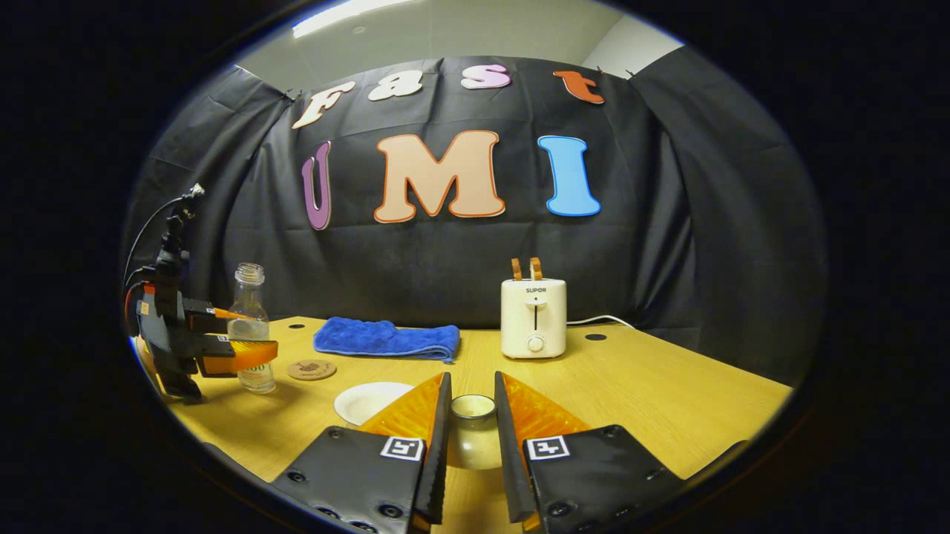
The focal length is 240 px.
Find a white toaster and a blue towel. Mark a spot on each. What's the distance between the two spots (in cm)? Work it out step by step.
White toaster: at (532, 297), depth ≈ 44.0 cm
Blue towel: at (347, 336), depth ≈ 48.9 cm
Difference across the image ≈ 42.6 cm
Depth difference = 48.9 − 44.0 = 4.9 cm
Distance = √(difference across the image² + depth difference²) = √(42.6² + 4.9²) = 42.9 cm
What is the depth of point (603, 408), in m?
0.226
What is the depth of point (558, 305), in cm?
43.6
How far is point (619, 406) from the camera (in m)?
0.221
